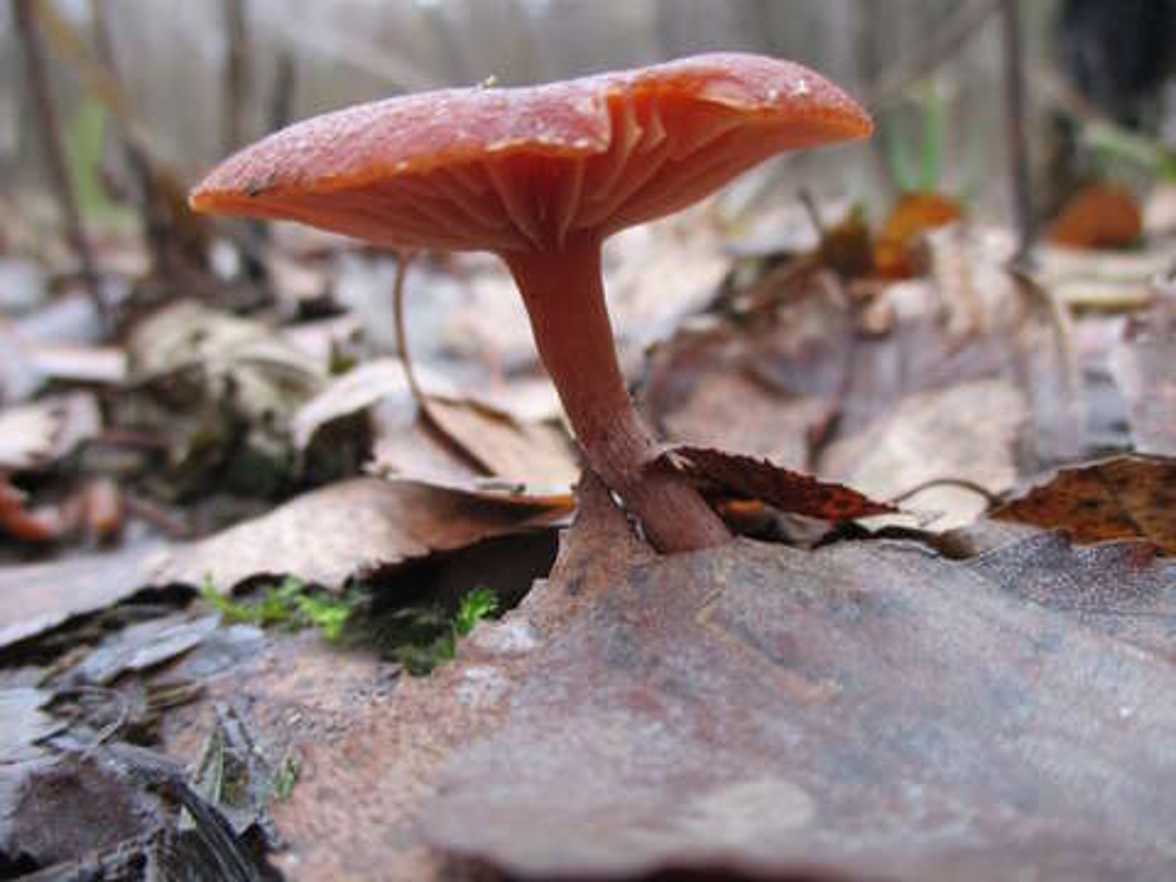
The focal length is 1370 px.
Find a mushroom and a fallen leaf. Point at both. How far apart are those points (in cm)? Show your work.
Mushroom: pixel (550, 207), depth ≈ 9.6 cm
Fallen leaf: pixel (349, 532), depth ≈ 11.0 cm
Gap in the image plane ≈ 2.9 cm
Depth gap = 11.0 - 9.6 = 1.4 cm
Total distance = √(gap in the image plane² + depth gap²) = √(2.9² + 1.4²) = 3.2 cm
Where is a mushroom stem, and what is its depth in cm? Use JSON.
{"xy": [606, 395], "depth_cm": 10.2}
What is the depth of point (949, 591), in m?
0.09
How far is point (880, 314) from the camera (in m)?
0.14
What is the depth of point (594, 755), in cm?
7.7
